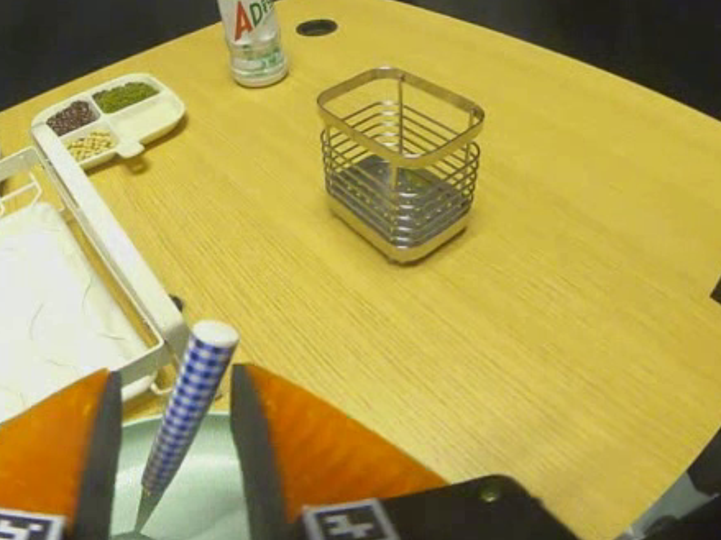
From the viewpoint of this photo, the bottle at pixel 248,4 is 0.461 metres away.
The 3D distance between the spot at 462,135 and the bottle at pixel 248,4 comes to 0.309 metres.
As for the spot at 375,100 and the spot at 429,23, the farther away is the spot at 429,23.
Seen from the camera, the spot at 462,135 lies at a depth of 0.304 metres.
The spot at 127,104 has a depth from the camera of 0.521 metres.
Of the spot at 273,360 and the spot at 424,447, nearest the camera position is the spot at 424,447.
